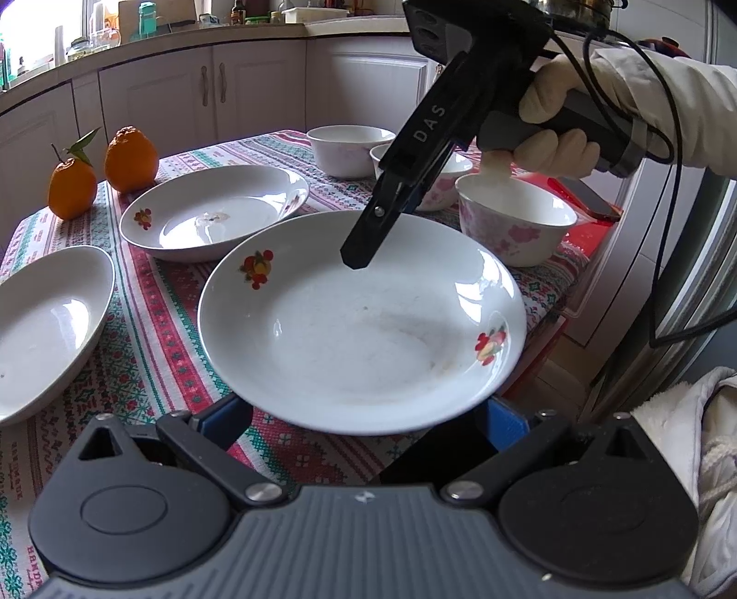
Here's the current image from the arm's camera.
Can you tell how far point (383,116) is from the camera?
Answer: Approx. 94.5 cm.
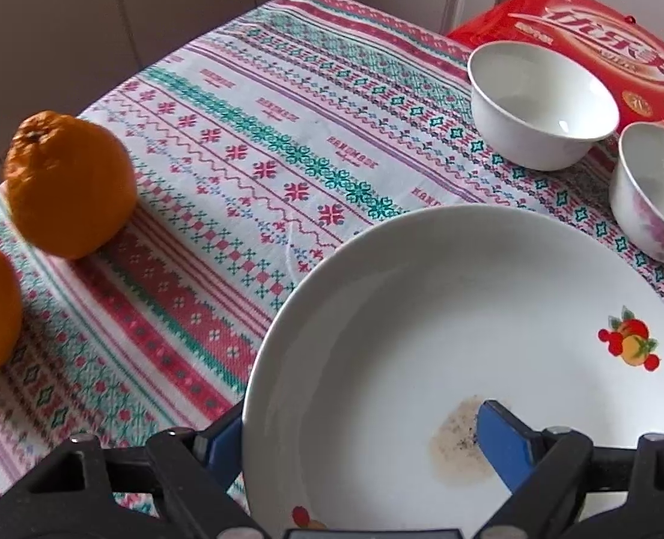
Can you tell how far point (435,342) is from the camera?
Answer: Approx. 16.3 cm.
